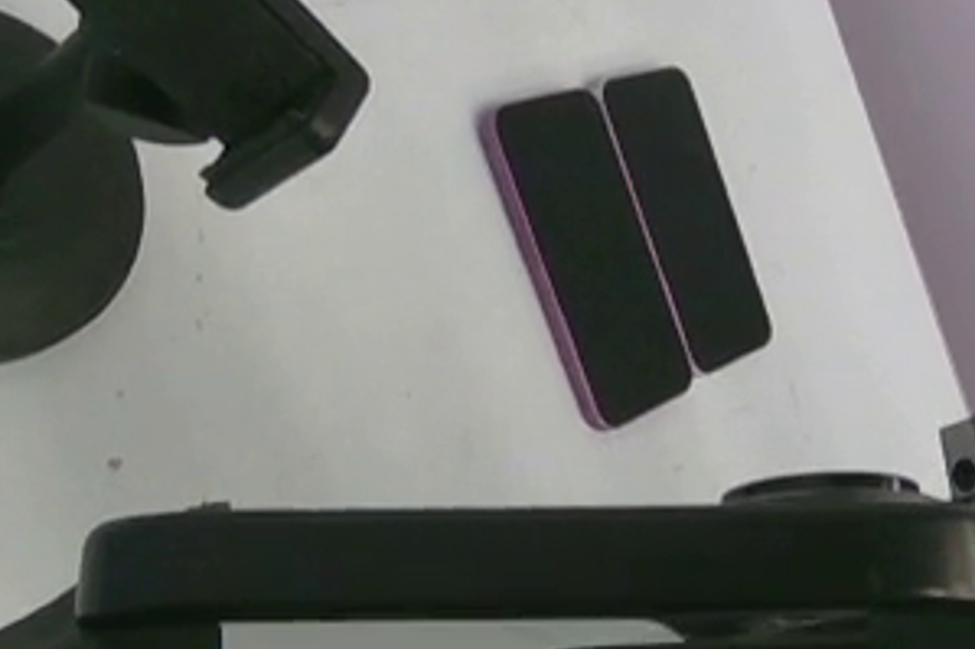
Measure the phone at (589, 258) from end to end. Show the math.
Physical size ≈ 14.4 cm
Edge pixels: (535, 99), (641, 411)
Apparent size = √((641 − 535)² + (411 − 99)²) = 330 px
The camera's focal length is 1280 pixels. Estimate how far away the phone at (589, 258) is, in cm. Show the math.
Depth = focal length × physical size / apparent size = 1280 × 14.4 / 330 = 55.9 cm
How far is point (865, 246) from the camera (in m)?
0.738
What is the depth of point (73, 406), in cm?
39.5
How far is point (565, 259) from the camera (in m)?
0.550
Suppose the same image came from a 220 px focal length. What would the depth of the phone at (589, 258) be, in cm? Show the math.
Depth = focal length × physical size / apparent size = 220 × 14.4 / 330 = 9.6 cm
